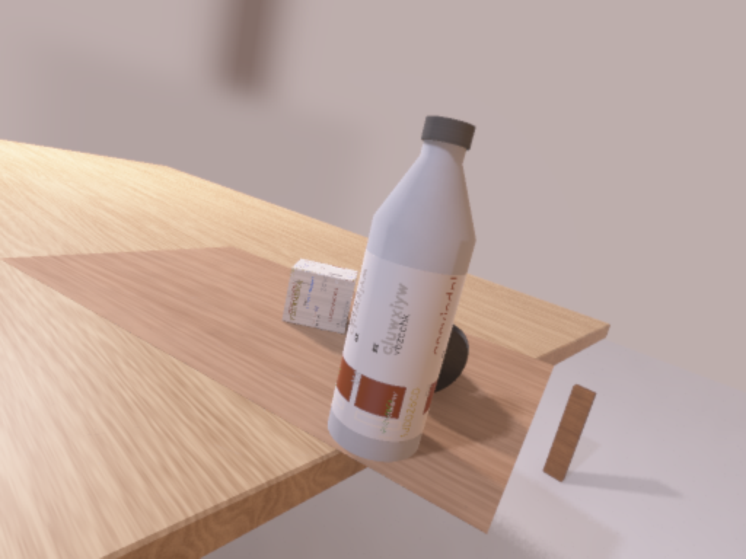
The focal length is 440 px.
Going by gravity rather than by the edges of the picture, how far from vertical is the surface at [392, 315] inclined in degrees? 0°
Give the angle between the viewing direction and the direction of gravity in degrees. 77°
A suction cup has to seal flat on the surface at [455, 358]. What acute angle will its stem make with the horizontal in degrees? 0°
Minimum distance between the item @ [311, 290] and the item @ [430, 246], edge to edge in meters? 0.14 metres
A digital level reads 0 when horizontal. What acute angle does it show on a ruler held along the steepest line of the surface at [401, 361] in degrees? 90°
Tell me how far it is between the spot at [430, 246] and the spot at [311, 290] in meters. 0.24 metres
